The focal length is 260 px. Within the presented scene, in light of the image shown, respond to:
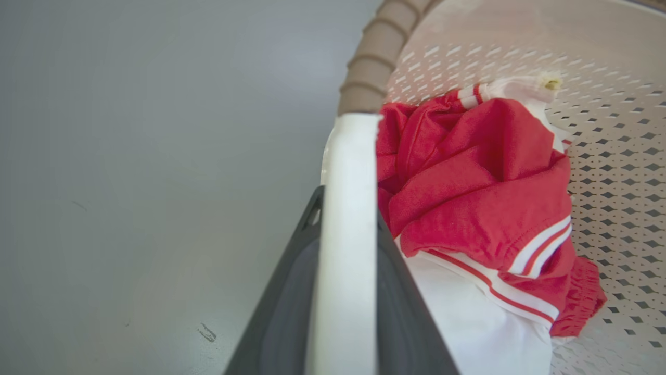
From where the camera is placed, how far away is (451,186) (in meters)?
0.146

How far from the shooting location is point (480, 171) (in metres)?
0.142

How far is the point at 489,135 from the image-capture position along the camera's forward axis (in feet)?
0.484

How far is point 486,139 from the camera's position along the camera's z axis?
0.149 m

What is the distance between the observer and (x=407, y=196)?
148 mm

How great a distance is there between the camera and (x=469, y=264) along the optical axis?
0.153 meters

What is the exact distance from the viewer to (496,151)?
5.71 inches

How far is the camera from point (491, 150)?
0.483ft

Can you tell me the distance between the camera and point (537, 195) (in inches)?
5.21
